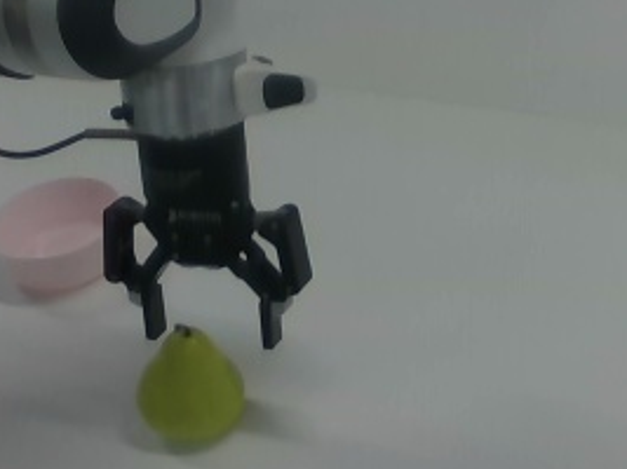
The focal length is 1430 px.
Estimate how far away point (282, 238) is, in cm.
96.7
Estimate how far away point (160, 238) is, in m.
1.00
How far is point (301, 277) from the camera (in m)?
0.99
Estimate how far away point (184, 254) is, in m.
1.00
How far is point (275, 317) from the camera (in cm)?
99.6
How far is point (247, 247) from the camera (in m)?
1.01
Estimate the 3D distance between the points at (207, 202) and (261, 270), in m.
0.08
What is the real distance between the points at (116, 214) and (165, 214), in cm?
3.9
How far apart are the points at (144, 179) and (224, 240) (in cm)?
6.9
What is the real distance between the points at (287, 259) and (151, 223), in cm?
10.4
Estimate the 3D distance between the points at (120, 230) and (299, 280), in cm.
13.4
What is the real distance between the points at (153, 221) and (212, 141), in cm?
8.6
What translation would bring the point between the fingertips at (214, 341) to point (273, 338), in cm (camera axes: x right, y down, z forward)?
4.3, -0.5, -2.6
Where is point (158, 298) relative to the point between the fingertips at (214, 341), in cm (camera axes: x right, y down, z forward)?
-4.2, -2.9, 1.0
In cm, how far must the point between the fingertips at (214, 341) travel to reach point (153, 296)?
5.5
